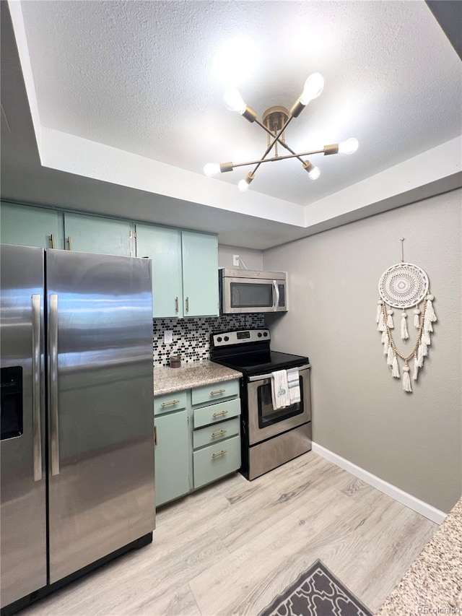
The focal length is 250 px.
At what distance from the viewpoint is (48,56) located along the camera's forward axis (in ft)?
3.08

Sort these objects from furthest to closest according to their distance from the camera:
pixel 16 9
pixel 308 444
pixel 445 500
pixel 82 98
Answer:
pixel 308 444 > pixel 445 500 > pixel 82 98 > pixel 16 9

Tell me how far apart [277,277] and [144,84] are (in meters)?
2.00

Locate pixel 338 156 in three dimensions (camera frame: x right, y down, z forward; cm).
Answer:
(69, -97, 158)

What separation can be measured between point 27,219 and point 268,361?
2.20m

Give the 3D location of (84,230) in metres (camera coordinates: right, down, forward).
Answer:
(-1.05, -0.55, 1.77)

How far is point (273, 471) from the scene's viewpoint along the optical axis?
2.24 m

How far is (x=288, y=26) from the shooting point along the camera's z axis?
34.3 inches

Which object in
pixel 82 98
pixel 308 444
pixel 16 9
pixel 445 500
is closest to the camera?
pixel 16 9

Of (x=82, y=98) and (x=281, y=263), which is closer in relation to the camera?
(x=82, y=98)

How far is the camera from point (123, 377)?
143cm

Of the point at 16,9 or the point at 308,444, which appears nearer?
the point at 16,9

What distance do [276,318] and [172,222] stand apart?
164cm

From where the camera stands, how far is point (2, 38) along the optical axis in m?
0.71

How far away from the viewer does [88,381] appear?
1322mm

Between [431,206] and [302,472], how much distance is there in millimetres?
2358

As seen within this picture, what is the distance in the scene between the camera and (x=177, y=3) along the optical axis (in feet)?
2.63

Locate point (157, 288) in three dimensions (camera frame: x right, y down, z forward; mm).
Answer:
(-607, -162, 2043)

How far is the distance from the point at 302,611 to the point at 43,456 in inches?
58.3

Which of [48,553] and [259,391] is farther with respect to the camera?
[259,391]

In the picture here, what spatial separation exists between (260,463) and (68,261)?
214cm

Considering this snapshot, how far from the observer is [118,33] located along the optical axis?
883 millimetres

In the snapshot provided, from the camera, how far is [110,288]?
55.1 inches
